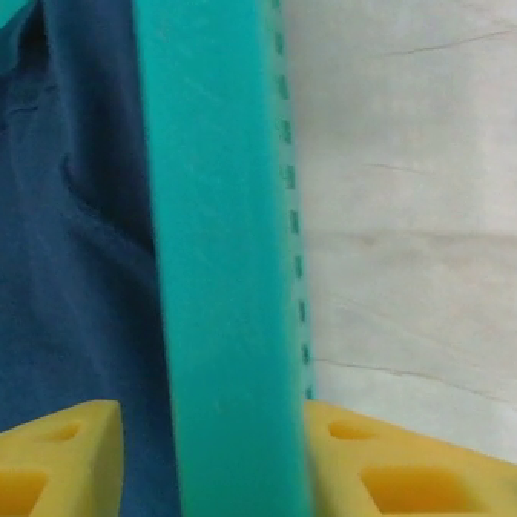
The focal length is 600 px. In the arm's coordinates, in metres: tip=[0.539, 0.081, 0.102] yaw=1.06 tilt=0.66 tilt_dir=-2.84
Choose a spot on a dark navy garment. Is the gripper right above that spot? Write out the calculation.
Dark navy garment: pixel (6, 310)
Going straight down, the gripper lands at: (342, 330)
Offset right in the picture ≈ -0.105 m
Offset up in the picture ≈ -0.001 m
Picture right, in the arm's axes = (cos(yaw), sin(yaw)) = (cos(1.06), sin(1.06)) = (0.489, 0.872)
Picture up, in the arm's axes = (-sin(yaw), cos(yaw)) = (-0.872, 0.489)
Move = offset right * picture right + offset up * picture up = -0.105 * (0.489, 0.872) + (-0.001) * (-0.872, 0.489) = (-0.050, -0.092) m
Goal = tip + move = (0.539, 0.081) + (-0.050, -0.092) = (0.489, -0.011) m
Distance to move = sqrt((-0.050)^2 + (-0.092)^2) = 0.105 m
Lined up (within 0.02 m)? 0.105 >= 0.02, so no
